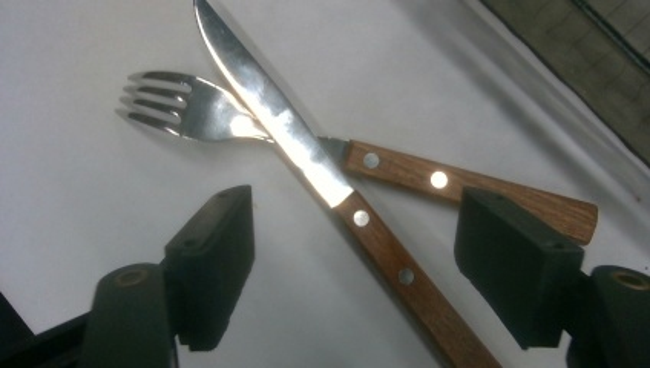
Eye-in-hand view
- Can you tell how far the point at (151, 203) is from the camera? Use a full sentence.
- The estimated depth of the point at (151, 203) from the camera is 14.6 centimeters.
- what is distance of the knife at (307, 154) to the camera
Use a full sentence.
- Measured from the camera, the knife at (307, 154) is 13.5 centimeters away.
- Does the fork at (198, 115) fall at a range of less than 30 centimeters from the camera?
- yes
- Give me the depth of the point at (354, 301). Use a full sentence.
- Measured from the camera, the point at (354, 301) is 13.7 centimeters away.
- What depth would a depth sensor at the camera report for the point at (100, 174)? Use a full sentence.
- Looking through the camera, the point at (100, 174) is about 14.8 centimeters away.
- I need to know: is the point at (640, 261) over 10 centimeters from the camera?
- yes
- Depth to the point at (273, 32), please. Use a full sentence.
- The distance between the camera and the point at (273, 32) comes out to 14.9 centimeters.
